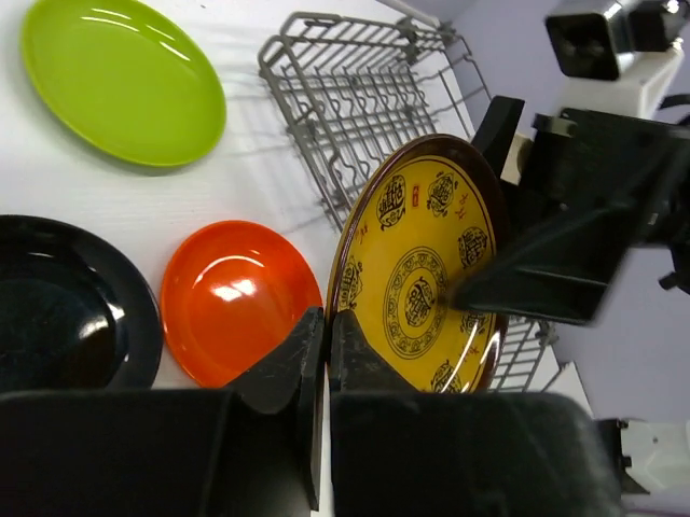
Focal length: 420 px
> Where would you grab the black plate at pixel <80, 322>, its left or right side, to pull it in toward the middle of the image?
Right
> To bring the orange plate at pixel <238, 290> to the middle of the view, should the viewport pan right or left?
Left
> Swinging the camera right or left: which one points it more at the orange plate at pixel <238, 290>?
Left
